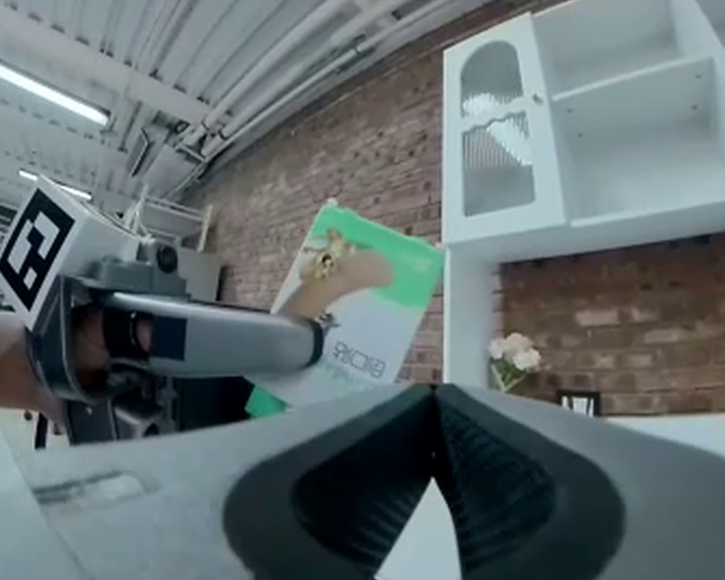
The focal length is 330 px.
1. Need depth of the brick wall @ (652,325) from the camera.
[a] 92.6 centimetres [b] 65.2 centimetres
b
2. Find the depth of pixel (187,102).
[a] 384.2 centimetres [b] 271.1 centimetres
b
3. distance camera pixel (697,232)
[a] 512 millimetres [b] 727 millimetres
a
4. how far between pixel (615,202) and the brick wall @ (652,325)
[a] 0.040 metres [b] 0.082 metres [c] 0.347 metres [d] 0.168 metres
c
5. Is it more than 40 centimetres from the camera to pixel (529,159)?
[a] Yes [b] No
a
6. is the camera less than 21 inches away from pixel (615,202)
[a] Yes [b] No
b
